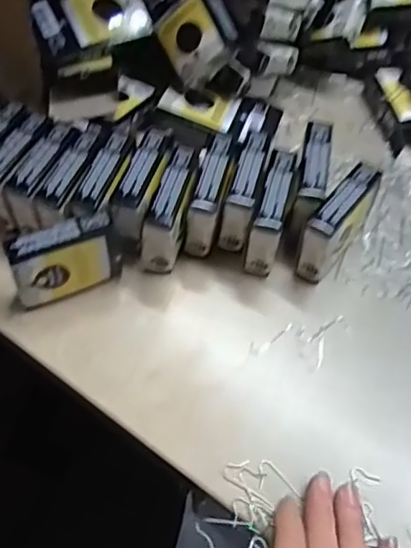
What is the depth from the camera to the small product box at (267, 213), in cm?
39.9
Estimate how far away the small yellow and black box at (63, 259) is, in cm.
37.5
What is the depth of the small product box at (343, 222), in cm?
39.5
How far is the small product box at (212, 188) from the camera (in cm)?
41.0
